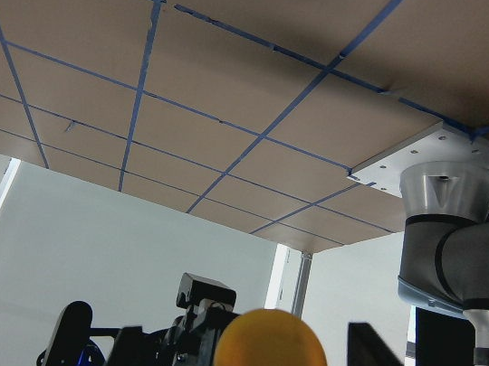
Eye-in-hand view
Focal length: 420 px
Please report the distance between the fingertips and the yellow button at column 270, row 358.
I estimate 19 mm.
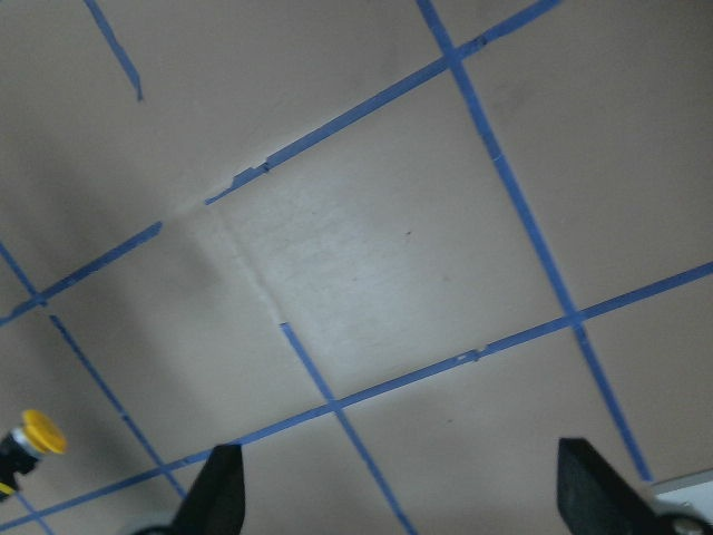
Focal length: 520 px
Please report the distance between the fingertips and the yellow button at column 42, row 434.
I estimate 397 mm.
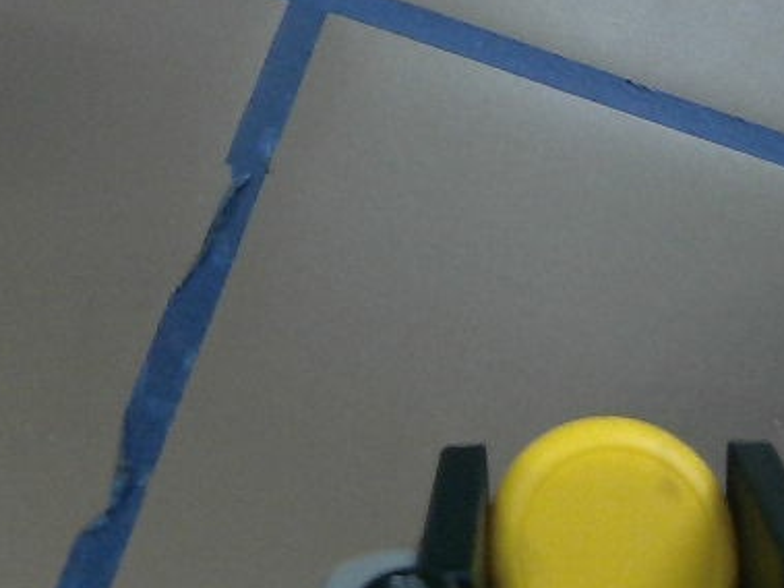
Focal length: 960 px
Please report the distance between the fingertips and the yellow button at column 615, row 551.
I estimate 22 mm.
